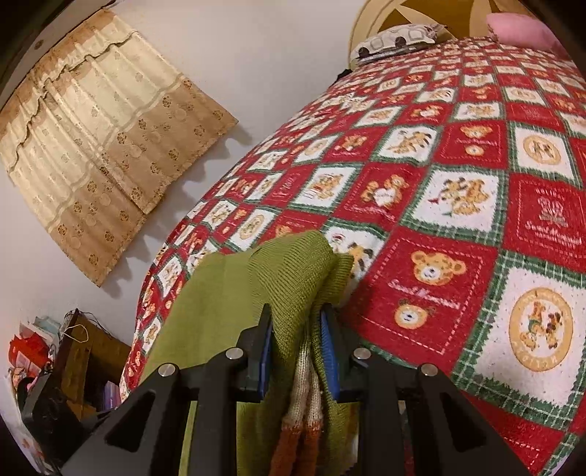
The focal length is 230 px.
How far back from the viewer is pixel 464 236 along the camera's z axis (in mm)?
133

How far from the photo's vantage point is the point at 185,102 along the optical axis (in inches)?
45.45

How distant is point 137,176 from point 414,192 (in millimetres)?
1468

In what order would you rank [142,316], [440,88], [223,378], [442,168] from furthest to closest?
[142,316] → [440,88] → [442,168] → [223,378]

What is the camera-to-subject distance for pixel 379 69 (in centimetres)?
68.7

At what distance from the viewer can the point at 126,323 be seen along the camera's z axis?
1309 millimetres

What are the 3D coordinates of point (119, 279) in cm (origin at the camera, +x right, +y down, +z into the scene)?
(-124.9, 19.3, 122.5)

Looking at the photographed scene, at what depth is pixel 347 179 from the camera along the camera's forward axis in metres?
0.270

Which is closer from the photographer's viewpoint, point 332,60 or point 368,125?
point 368,125

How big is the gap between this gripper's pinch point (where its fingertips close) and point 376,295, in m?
0.063

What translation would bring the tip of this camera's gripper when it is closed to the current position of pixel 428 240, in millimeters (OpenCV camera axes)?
(103, -46, 24)

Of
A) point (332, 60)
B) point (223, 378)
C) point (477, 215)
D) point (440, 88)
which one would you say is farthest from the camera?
point (332, 60)

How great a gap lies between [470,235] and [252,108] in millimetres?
1817

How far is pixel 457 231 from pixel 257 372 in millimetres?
164

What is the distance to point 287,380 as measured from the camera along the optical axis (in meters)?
0.087

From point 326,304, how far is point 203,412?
0.250ft

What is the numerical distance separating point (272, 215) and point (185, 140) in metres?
1.359

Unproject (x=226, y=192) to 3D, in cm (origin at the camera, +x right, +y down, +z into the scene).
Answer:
(-19.4, -16.9, 59.7)

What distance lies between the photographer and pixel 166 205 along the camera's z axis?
1.333 meters

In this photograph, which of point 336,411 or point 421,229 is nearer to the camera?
point 336,411

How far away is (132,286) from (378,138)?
1699 millimetres

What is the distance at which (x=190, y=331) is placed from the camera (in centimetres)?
17.2

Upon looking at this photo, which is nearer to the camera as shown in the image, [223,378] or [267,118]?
[223,378]

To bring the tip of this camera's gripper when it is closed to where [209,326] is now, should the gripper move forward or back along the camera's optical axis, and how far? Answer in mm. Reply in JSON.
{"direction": "forward", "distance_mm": 40}

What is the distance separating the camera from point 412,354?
0.111m

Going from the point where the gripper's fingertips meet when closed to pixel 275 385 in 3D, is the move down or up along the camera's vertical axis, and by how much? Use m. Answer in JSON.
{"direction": "down", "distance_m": 0.021}

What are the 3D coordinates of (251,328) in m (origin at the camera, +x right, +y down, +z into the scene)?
(-0.020, 0.035, 0.098)
